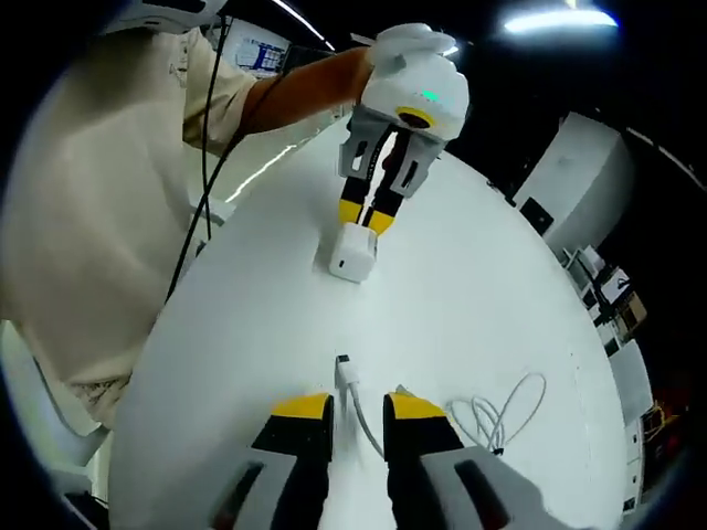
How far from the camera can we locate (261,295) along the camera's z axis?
161mm

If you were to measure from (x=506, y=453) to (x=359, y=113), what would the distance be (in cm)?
33.2

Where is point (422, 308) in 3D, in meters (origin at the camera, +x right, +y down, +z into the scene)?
(0.065, 0.028, 0.221)

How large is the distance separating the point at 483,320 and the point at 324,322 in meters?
0.196

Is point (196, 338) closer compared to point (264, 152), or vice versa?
point (196, 338)

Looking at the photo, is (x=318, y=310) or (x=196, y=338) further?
(x=318, y=310)

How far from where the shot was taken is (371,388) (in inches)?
5.83

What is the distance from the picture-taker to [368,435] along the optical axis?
4.46 inches

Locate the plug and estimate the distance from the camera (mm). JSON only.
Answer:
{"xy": [344, 363], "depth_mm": 151}

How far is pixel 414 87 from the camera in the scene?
101 mm

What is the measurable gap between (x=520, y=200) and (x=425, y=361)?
314.4 cm

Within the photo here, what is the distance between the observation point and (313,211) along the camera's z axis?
25.6 centimetres

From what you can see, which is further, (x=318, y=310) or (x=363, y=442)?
(x=318, y=310)

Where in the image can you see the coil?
(503,414)

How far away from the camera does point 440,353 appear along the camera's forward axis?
0.628 ft

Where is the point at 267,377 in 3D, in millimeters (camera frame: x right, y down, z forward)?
(-54, 59, 126)

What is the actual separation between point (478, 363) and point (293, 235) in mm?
224

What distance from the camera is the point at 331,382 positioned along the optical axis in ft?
0.462

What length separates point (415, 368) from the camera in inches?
6.78
